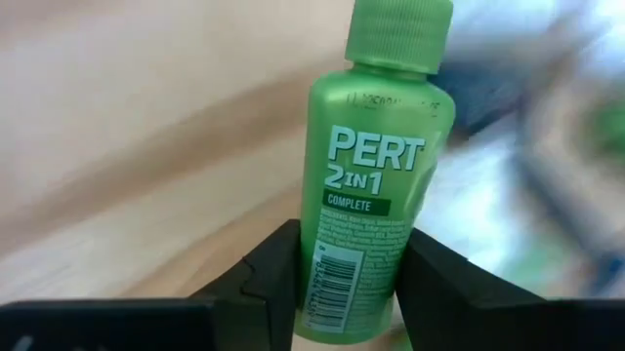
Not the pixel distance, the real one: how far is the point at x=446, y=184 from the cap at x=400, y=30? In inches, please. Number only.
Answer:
4.1
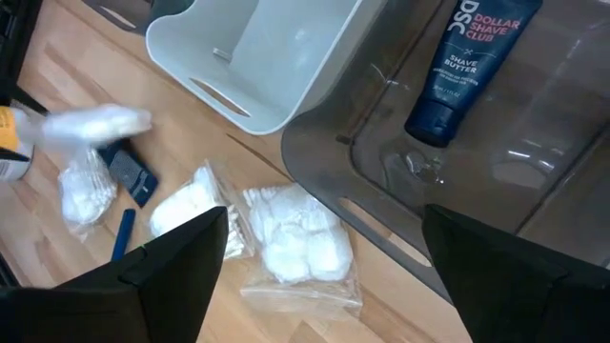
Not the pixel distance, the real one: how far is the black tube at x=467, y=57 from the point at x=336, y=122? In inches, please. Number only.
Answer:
3.4
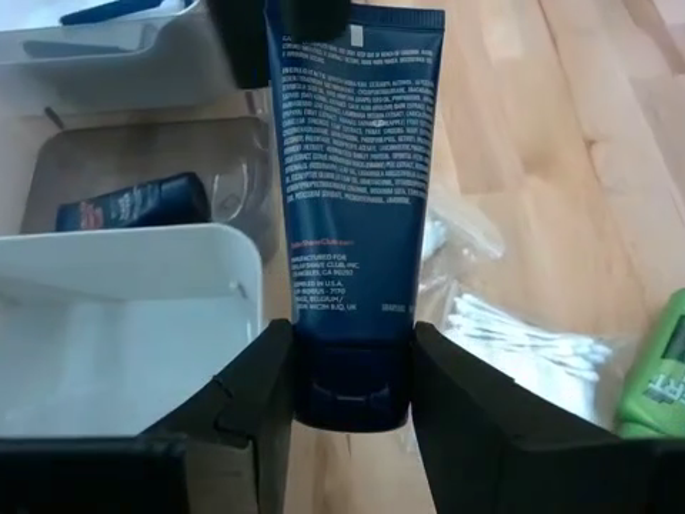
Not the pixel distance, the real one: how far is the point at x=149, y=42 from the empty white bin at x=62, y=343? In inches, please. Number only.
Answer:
7.6
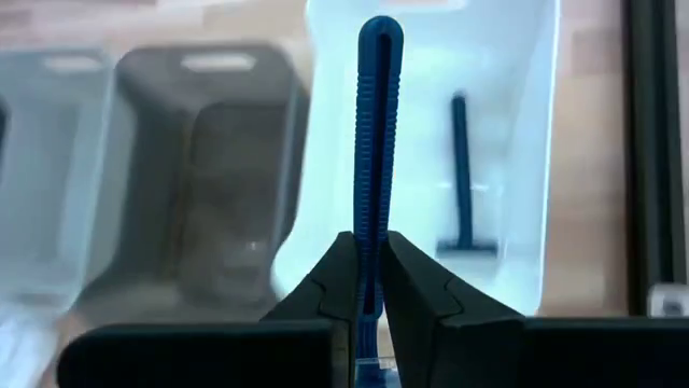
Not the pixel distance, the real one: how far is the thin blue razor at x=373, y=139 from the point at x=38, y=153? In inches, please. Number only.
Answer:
14.8
